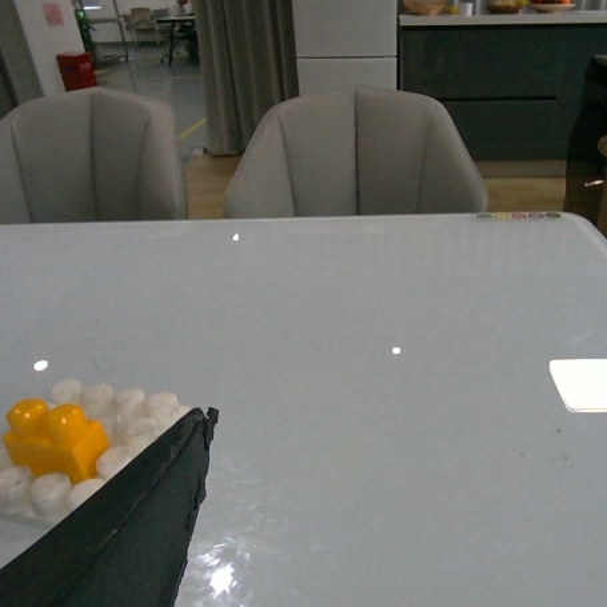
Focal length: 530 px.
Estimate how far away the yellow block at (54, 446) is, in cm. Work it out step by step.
Real span ~ 5.0 cm
Endpoints: (49, 473), (63, 405)
Span in the image = sqrt((63 - 49)**2 + (473 - 405)**2) = 69 px
Depth = focal length * real span / span in the image = 530 * 5.0 / 69 = 38.4 cm
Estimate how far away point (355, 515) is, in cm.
38.6
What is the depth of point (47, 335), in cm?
60.2
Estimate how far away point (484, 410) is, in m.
0.478
